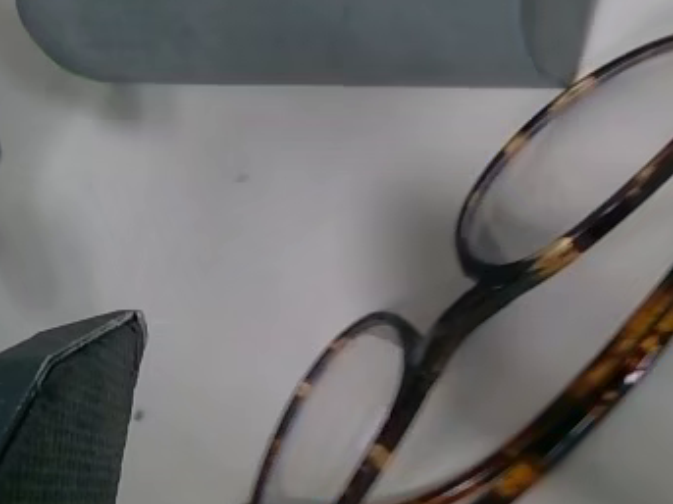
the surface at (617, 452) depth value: 11.9 cm
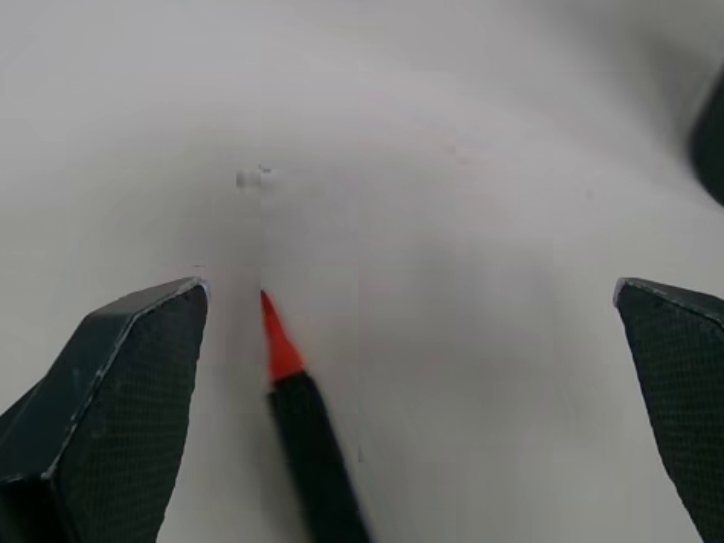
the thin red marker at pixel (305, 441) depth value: 14.7 cm
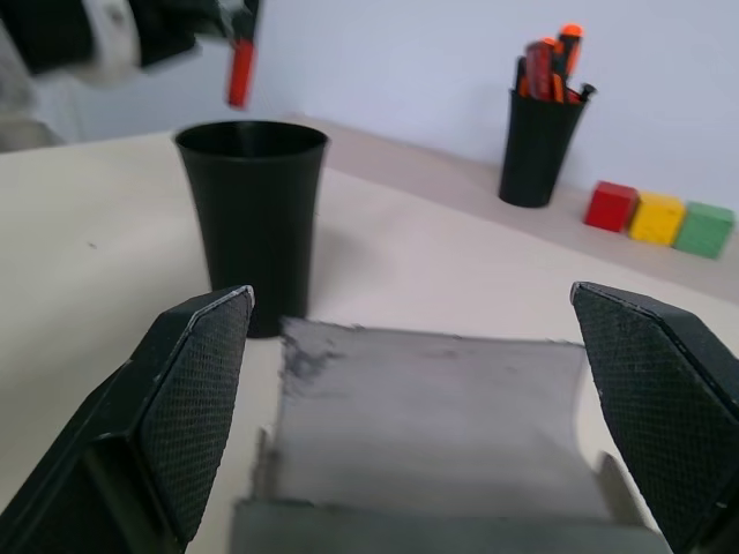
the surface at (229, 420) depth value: 8.6 cm
